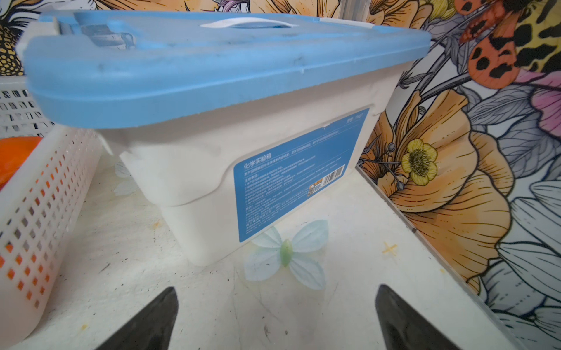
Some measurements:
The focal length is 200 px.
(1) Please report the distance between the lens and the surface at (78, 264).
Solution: 19.9 cm.
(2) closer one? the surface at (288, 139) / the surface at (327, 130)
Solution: The surface at (288, 139).
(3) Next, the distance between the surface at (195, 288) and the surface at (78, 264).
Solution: 12.5 cm.
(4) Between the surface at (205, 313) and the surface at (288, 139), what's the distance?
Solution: 16.1 cm.
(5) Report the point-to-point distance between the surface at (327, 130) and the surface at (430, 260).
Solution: 18.2 cm.
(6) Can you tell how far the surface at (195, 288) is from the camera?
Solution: 19.1 cm.
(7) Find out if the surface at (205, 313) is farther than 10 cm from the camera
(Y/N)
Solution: Y.
